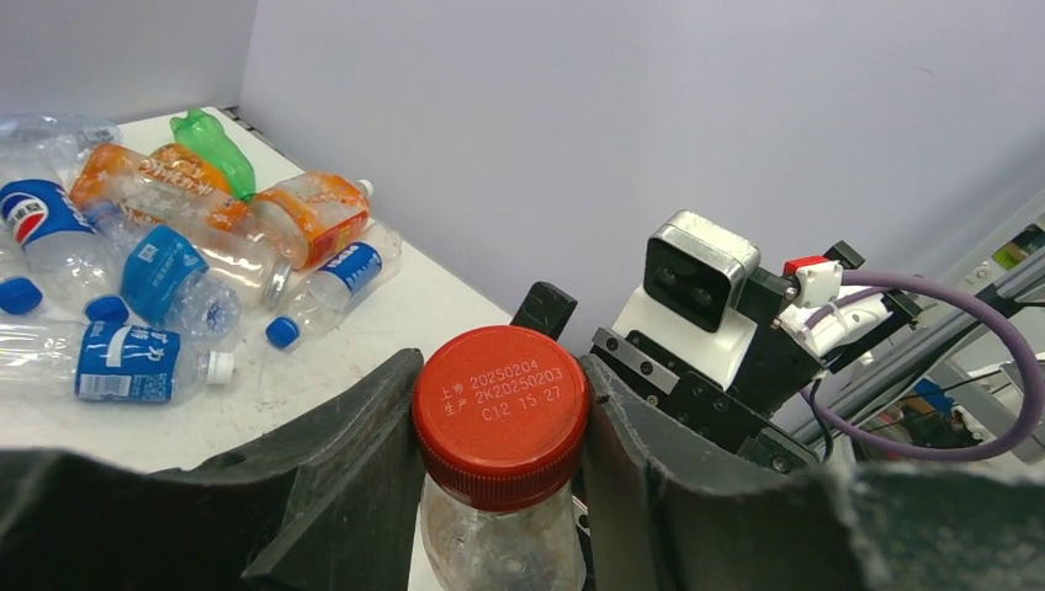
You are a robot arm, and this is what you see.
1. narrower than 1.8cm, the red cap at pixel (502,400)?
No.
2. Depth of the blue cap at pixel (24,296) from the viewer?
The depth is 46.4cm.
